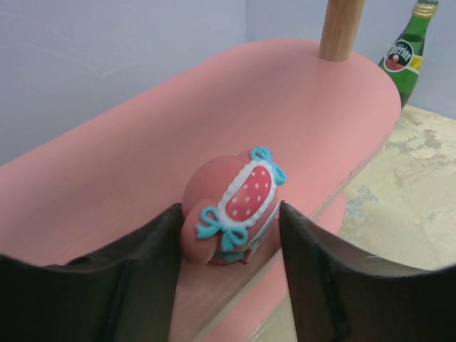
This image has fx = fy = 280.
Which is the more distant of the wooden post and the pink toy?
wooden post
Measure the width of the pink toy from the image. [mm] Just the number.
43
